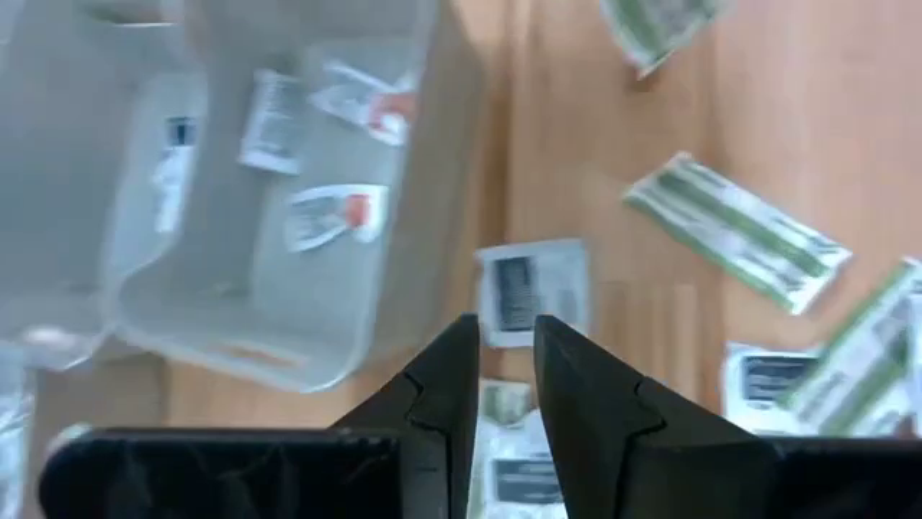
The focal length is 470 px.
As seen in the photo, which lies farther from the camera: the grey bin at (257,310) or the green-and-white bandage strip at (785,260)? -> I'd go with the grey bin.
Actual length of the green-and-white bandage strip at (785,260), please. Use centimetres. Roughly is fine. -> Best guess, 8 centimetres.
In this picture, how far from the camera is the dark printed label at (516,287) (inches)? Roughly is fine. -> It's 9 inches away.
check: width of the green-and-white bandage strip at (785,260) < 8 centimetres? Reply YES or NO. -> YES
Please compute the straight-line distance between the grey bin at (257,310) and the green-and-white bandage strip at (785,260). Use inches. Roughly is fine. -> It's about 11 inches.
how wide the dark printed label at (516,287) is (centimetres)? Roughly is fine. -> Roughly 2 centimetres.
